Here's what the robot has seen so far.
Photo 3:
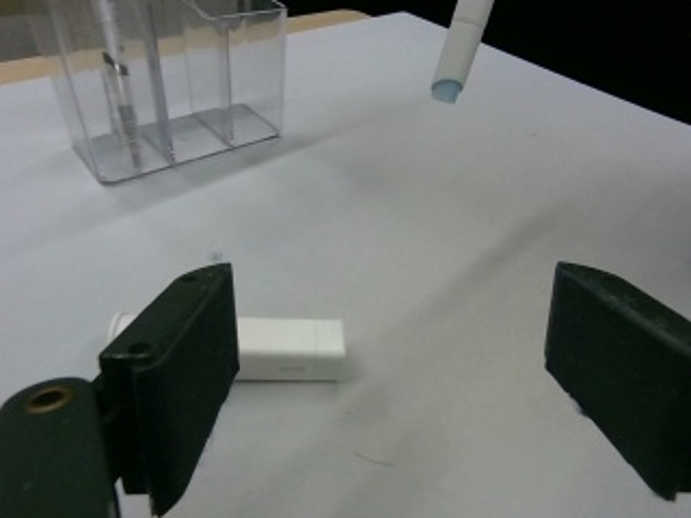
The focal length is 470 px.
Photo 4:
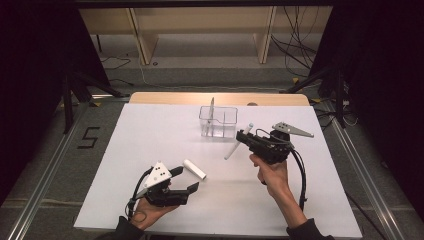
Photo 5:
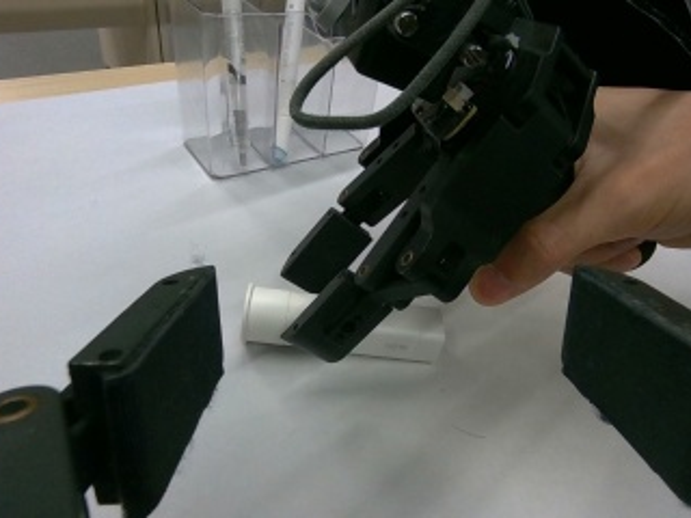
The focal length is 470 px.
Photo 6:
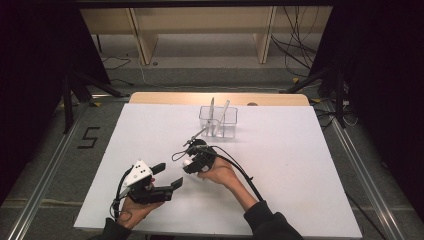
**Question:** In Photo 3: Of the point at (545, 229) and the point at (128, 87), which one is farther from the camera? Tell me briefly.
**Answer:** The point at (545, 229), by depth.

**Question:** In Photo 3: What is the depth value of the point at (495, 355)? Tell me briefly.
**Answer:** Maybe 21 centimeters.

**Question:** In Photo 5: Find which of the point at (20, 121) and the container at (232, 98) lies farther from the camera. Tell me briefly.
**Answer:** The more distant is the point at (20, 121).

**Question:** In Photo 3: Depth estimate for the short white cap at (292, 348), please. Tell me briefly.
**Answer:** I'd estimate 18 centimeters.

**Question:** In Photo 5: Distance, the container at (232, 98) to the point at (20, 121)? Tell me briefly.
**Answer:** My estimate is 17 centimeters.

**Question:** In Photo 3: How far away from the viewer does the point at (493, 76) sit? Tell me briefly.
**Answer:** Roughly 47 centimeters.

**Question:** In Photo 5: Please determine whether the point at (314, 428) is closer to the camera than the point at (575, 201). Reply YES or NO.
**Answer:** NO

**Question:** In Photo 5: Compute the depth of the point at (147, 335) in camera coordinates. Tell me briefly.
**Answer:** That's 7 centimeters.

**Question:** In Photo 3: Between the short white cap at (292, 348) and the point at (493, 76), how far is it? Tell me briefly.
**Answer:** Around 40 centimeters, point to point.

